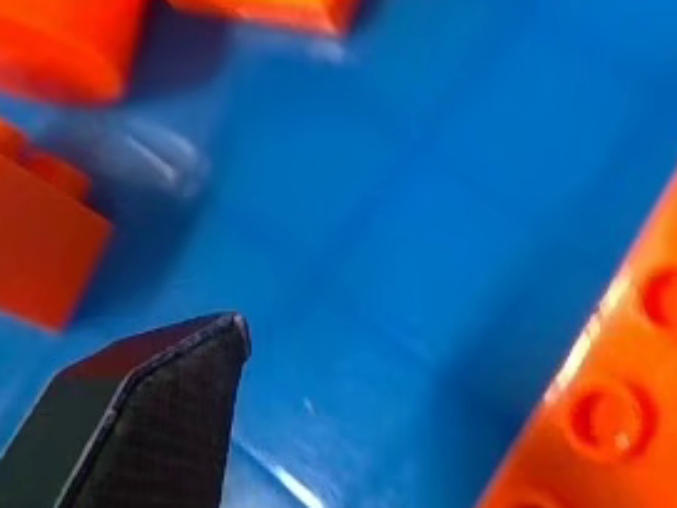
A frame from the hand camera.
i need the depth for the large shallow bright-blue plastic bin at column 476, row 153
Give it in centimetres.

13.9

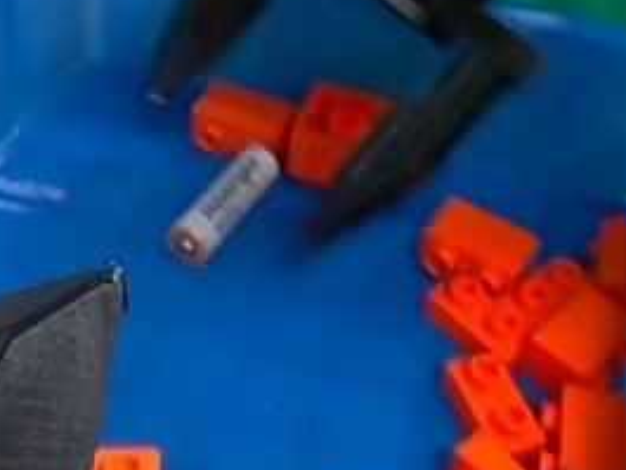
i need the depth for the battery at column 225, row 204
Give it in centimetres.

27.1

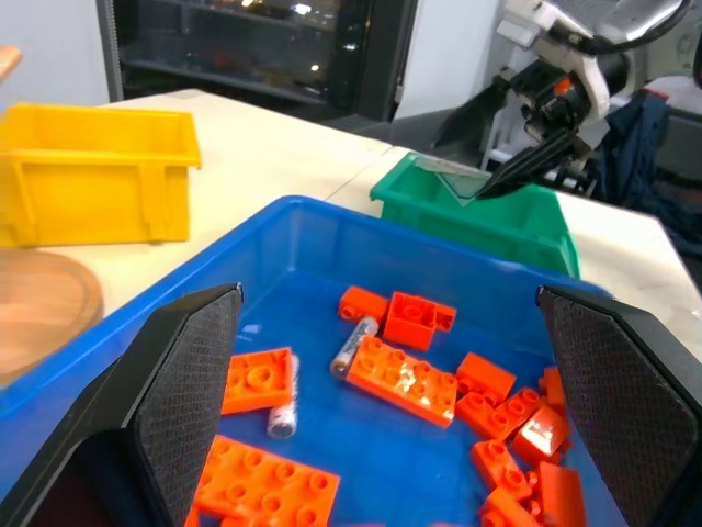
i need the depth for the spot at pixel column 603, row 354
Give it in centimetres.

7.4

